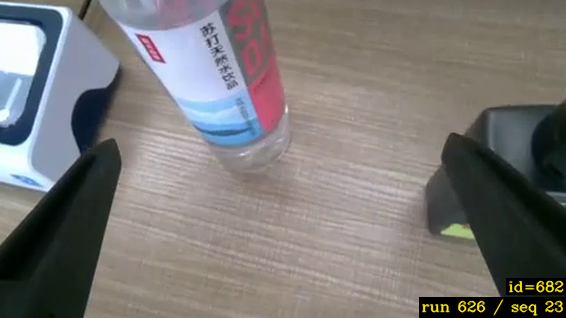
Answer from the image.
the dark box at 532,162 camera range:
5.9 inches
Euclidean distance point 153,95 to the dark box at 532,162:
9.4 inches
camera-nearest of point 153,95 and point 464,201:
point 464,201
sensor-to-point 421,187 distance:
10.1 inches
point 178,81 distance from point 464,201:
4.3 inches
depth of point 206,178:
10.7 inches
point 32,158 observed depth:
9.0 inches
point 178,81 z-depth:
6.3 inches
